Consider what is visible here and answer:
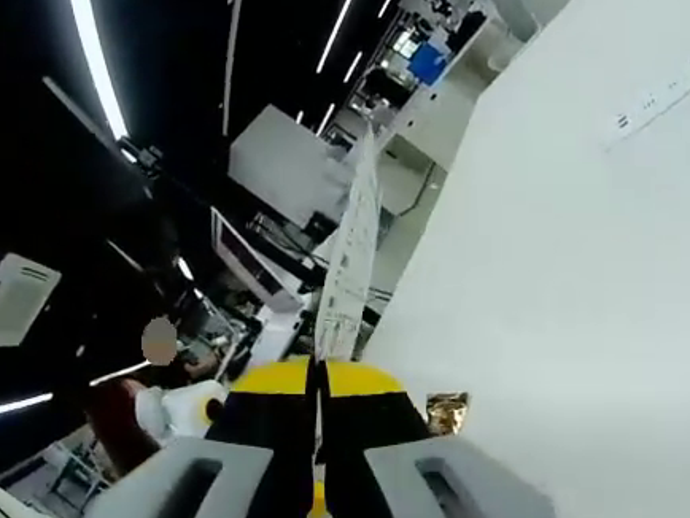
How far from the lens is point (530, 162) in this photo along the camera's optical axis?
0.43 m

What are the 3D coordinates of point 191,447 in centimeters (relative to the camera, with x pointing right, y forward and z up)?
(-3.1, 5.7, -4.1)

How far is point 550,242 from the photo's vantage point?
12.17 inches

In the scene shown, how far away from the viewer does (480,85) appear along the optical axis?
7.270 ft

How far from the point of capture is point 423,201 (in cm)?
341.0

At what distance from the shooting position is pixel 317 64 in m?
4.61

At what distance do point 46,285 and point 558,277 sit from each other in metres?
3.28

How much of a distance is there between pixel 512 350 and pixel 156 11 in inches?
112.47

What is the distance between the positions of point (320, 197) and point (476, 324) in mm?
4124

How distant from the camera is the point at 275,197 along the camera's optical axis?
4.33 meters

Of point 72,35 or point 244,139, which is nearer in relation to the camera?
point 72,35

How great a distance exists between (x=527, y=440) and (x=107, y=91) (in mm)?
2479

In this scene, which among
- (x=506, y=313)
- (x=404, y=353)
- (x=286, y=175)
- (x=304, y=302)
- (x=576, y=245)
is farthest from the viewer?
(x=286, y=175)

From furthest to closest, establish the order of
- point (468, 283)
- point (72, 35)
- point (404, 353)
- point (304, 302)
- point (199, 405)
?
1. point (72, 35)
2. point (304, 302)
3. point (404, 353)
4. point (468, 283)
5. point (199, 405)

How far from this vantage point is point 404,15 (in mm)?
4409

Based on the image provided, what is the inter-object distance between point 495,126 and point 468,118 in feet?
6.34

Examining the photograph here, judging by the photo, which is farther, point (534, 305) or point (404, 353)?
point (404, 353)

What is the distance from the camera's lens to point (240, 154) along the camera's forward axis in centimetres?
435.9

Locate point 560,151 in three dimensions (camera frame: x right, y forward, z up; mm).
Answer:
(289, 363, 129)

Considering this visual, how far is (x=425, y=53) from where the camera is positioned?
2276 millimetres

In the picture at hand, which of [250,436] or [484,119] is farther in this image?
[484,119]

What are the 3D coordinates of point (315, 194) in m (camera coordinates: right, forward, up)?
(-0.386, 4.362, 0.846)

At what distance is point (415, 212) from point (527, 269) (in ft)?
10.66
